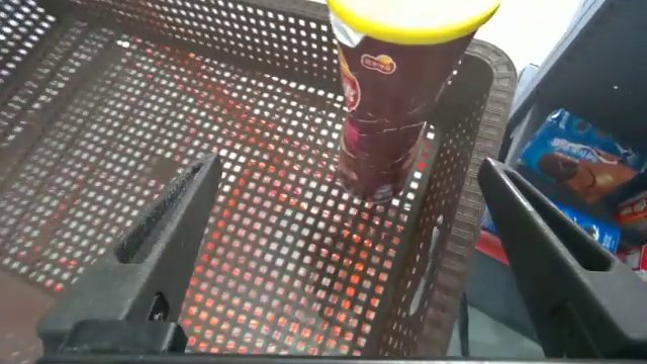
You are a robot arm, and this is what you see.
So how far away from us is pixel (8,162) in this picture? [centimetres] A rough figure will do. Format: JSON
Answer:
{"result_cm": 35}
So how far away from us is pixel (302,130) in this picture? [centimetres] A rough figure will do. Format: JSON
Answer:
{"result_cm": 34}
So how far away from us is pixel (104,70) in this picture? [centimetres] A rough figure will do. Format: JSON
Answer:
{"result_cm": 38}
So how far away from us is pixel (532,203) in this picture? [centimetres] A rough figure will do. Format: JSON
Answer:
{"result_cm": 10}
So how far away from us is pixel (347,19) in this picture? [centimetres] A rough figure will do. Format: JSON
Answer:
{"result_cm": 11}
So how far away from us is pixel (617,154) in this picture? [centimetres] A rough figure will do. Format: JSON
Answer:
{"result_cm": 46}
